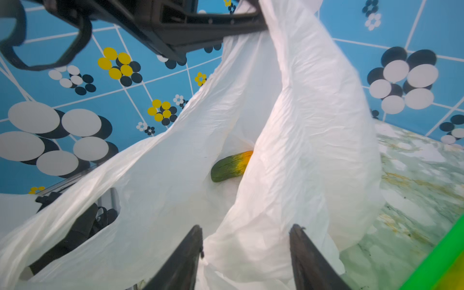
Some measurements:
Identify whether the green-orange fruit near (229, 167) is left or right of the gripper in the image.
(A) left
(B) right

(A) left

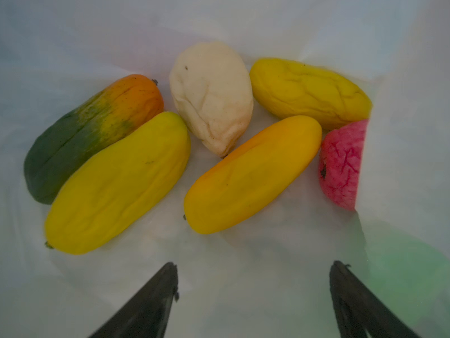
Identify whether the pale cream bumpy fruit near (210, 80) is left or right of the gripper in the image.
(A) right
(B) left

(B) left

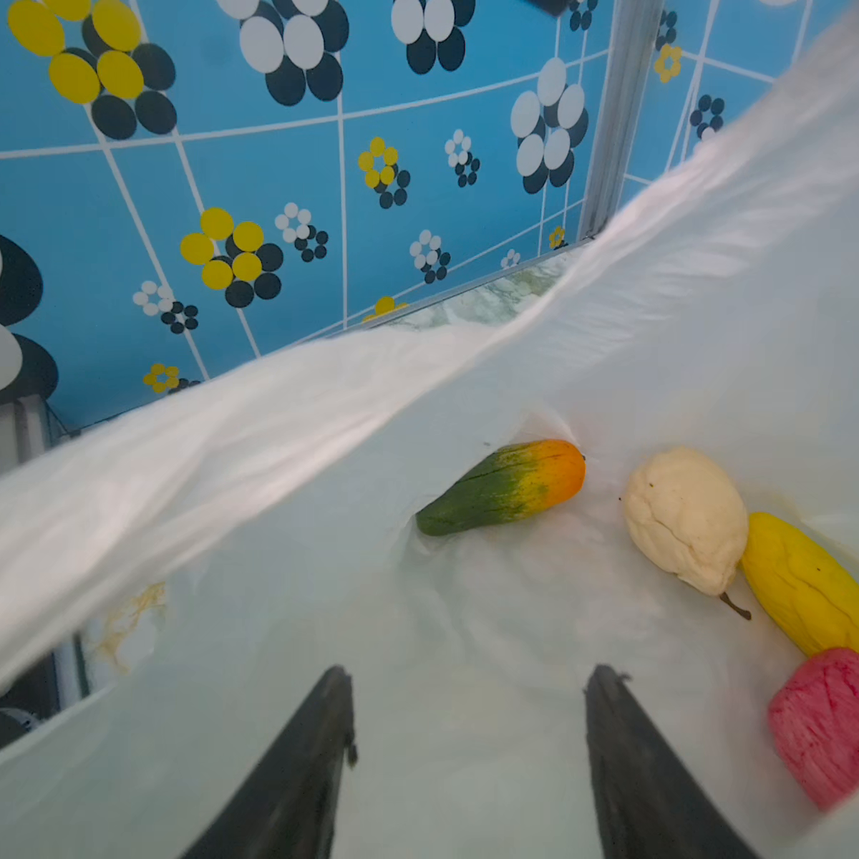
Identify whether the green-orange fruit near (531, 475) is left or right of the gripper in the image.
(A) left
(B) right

(B) right

